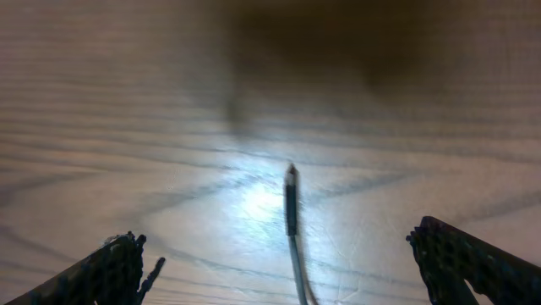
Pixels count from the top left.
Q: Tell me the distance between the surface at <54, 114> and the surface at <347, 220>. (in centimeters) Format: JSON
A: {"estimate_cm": 18.9}
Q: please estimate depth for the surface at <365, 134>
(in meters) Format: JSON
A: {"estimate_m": 0.150}
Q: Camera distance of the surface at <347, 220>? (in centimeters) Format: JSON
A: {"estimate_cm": 16.4}
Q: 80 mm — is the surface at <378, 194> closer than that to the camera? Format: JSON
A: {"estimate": false}
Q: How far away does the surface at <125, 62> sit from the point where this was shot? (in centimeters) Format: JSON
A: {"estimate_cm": 15.4}
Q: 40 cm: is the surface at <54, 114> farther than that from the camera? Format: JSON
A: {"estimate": false}
